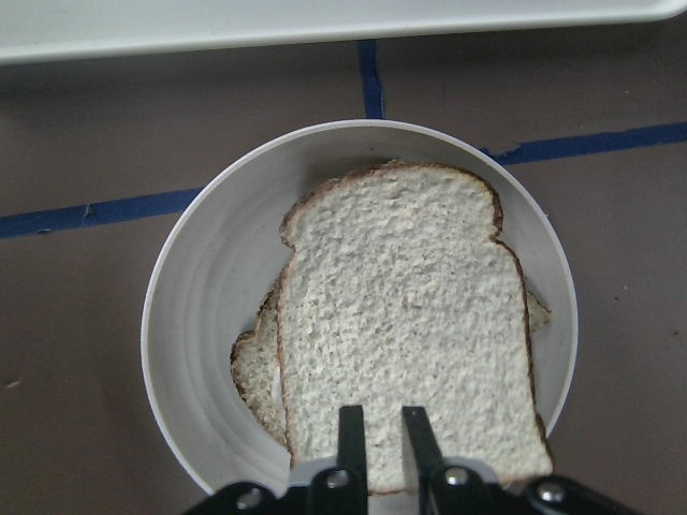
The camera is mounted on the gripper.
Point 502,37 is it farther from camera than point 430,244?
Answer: yes
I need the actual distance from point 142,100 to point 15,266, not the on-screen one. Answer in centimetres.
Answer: roughly 9.6 centimetres
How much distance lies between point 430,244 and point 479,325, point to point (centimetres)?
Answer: roughly 4.0 centimetres
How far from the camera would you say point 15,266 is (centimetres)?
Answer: roughly 22.8 centimetres
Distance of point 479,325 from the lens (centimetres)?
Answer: roughly 21.0 centimetres
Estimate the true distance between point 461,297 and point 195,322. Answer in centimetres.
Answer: roughly 11.8 centimetres
